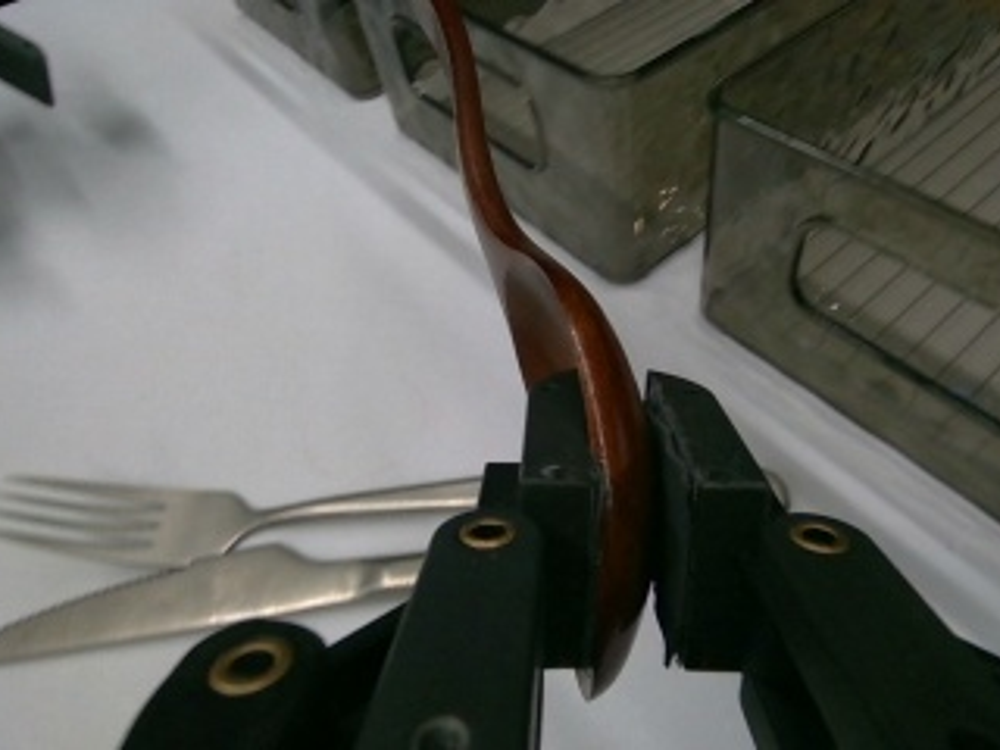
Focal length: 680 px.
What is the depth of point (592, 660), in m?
0.079
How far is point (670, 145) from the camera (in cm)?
19.8
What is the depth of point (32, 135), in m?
0.349
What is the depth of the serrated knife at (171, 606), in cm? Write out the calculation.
True size ≈ 1.7 cm
Opposite edges: (166, 572), (176, 634)
Size in the image = √((176 - 166)² + (634 - 572)²) = 63 px
Depth = focal length · true size / size in the image = 680 · 1.7 / 63 = 18.3 cm
